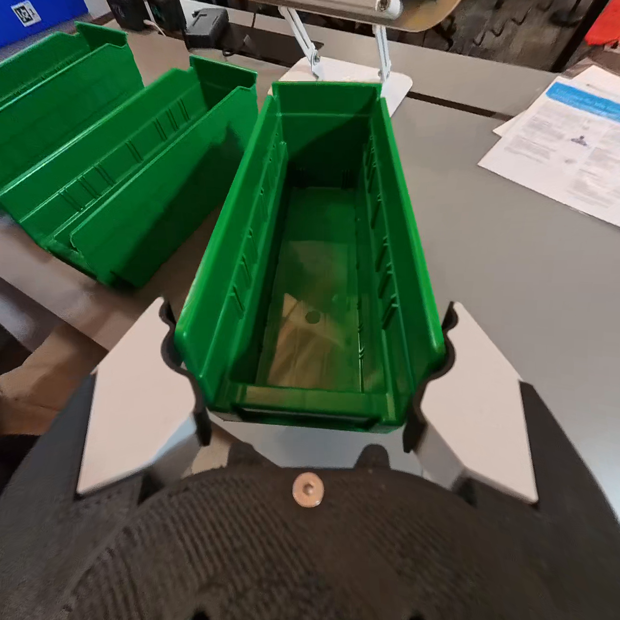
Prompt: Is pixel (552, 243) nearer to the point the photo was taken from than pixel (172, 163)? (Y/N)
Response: N.

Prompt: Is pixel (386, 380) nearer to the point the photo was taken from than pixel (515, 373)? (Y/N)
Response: N.

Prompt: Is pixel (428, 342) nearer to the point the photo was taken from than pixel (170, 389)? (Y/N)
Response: N.

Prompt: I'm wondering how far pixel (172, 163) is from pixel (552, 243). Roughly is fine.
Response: 44 cm.

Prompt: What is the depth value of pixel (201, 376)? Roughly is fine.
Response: 12 cm.

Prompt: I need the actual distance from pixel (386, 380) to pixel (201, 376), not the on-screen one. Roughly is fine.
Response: 9 cm.

